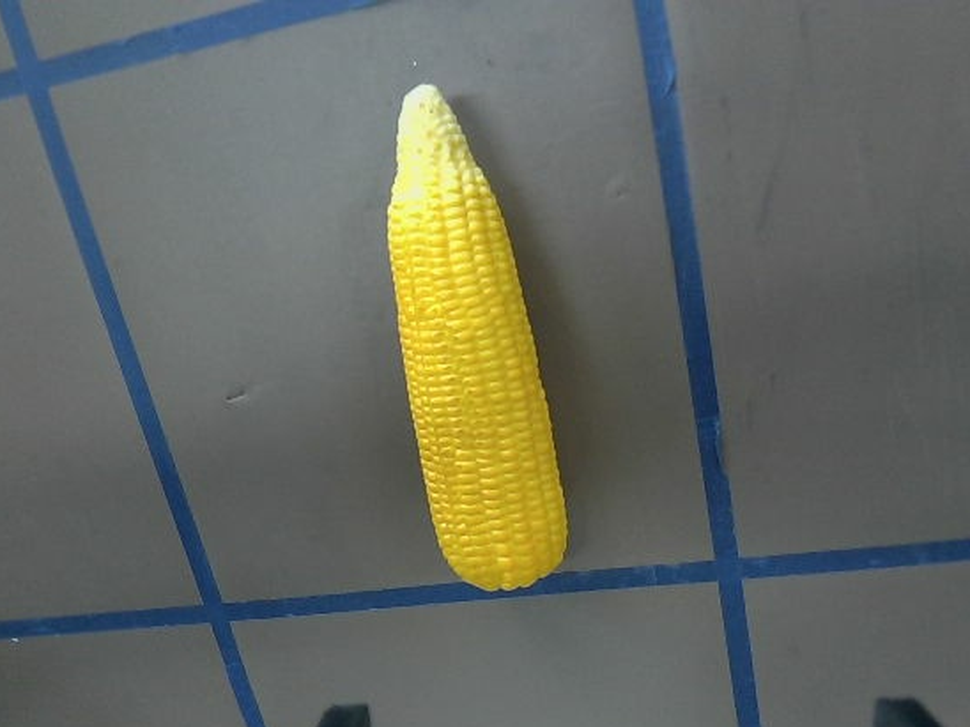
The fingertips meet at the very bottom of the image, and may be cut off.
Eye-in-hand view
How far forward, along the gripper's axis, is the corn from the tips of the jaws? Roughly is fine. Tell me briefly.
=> The corn is 0.13 meters ahead.
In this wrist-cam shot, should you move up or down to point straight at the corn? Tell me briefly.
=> The answer is up.
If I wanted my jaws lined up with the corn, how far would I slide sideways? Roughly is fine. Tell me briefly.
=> 0.04 meters left to line up with the corn.
